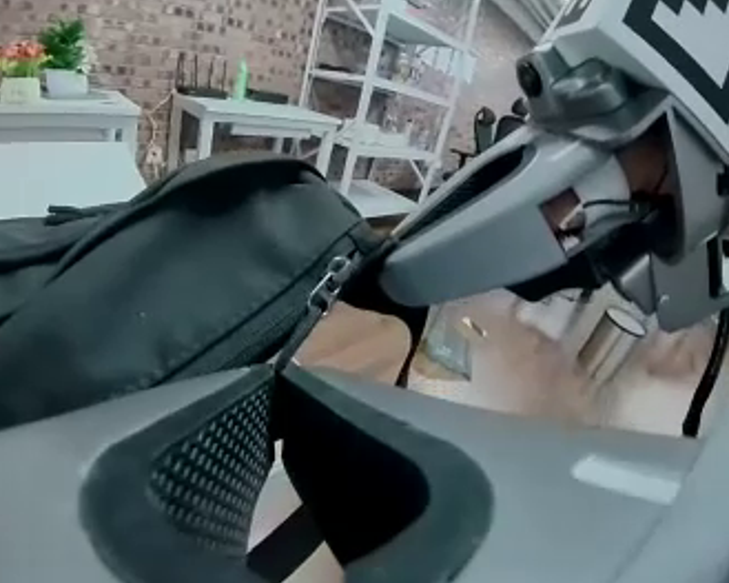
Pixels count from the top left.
Compute the depth of the surface at (546, 408) in camera coordinates. Report lengths in m. Just the number.
1.36

Looking at this photo, what's the depth of the surface at (235, 114), in m? Just the number.
1.24

Checking: how far is the surface at (100, 56) from my camera right now, in m? Just the number.
1.03

how far away is the surface at (353, 78) from the camera in this shot
Report lengths in m. Just the number.
1.70

What's the front-to-back distance from the surface at (25, 72) to the surface at (517, 397), relative to the camera, in m? Just the number.
0.90

